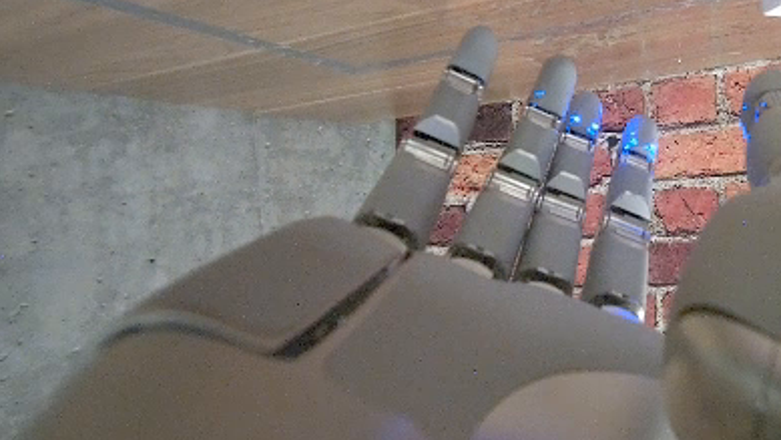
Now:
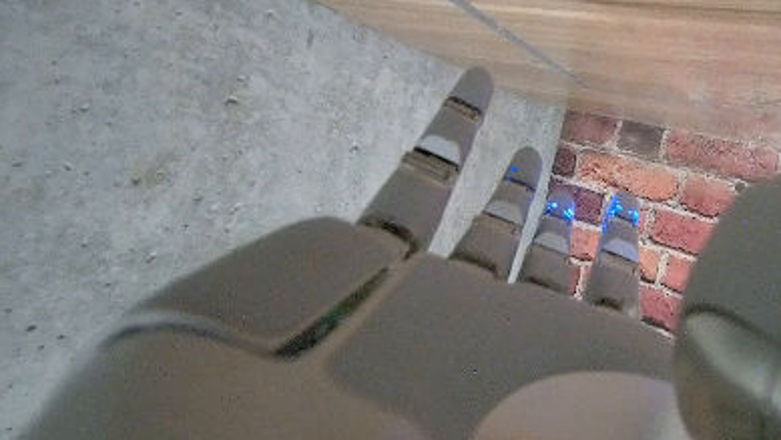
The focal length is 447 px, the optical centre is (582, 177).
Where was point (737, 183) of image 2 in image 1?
[609, 138]
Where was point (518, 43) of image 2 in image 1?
[140, 13]
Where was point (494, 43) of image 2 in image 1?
[119, 29]
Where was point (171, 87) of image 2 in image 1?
out of view
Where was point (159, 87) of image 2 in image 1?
out of view
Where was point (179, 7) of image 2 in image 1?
out of view
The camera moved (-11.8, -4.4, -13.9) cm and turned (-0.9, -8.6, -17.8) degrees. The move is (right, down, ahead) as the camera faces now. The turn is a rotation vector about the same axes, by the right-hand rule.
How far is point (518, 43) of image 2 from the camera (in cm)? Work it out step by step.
In image 1: (140, 13)
Lens distortion: small, but non-square pixels can throw off triangulation
Depth ≈ 43.8 cm
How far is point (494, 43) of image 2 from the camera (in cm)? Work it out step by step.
In image 1: (119, 29)
Lens distortion: small, but non-square pixels can throw off triangulation
Depth ≈ 46.0 cm
